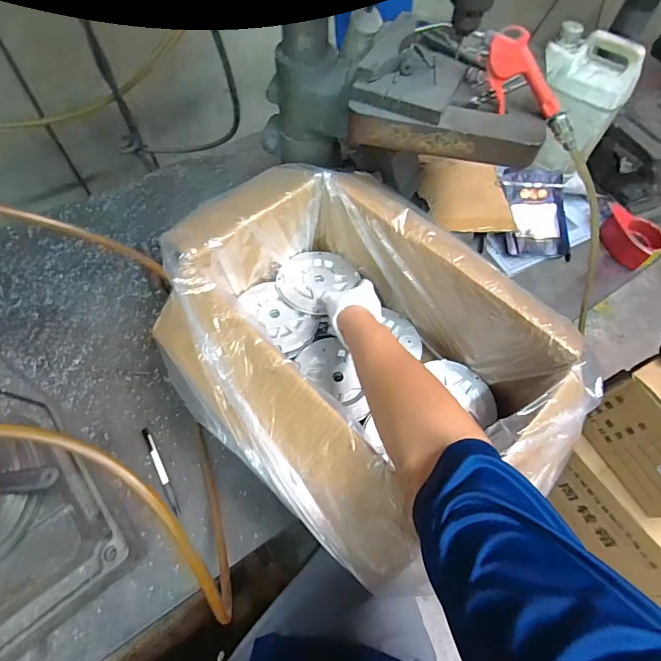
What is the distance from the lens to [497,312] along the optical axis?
53.5 cm

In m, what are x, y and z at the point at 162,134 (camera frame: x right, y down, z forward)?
(-0.411, -0.478, 1.019)

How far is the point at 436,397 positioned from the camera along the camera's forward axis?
37.8 cm

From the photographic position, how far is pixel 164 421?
0.652m

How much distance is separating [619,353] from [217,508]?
1533mm

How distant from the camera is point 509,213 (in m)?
0.805

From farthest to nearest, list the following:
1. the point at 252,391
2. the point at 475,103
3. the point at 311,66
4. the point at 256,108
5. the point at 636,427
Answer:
the point at 256,108 > the point at 636,427 > the point at 311,66 > the point at 475,103 > the point at 252,391

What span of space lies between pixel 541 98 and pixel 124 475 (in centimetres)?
64.2

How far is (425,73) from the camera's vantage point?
568 millimetres

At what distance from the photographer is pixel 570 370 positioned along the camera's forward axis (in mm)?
479

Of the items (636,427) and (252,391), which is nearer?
(252,391)

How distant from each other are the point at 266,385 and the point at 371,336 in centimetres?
13.2

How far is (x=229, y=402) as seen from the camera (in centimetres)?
49.6

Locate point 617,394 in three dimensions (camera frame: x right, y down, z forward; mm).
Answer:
(532, 118, 773)

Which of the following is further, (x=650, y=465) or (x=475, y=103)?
(x=650, y=465)

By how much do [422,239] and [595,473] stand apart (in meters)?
0.686

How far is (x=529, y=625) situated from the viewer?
20.2 centimetres

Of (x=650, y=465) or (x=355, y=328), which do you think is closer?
(x=355, y=328)

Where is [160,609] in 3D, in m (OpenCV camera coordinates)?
(-0.222, 0.365, 0.545)

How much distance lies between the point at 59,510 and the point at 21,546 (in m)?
0.049

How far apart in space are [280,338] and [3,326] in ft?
1.646

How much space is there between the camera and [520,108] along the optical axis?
1.958 ft

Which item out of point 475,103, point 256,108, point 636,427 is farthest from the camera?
point 256,108
